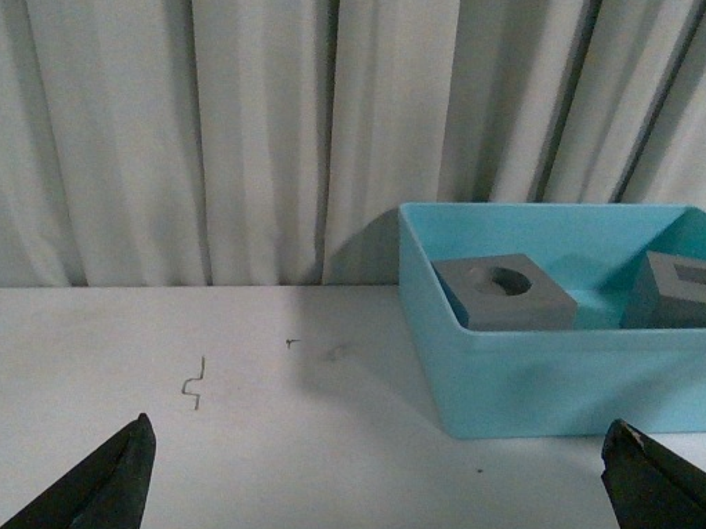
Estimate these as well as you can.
the blue box at (666, 380) side relative to gripper (left/right) = right
the square-recess cube at (500, 293) distance (gripper tips) (mm) = 386
the blue box at (666, 380) camera depth (mm) = 386
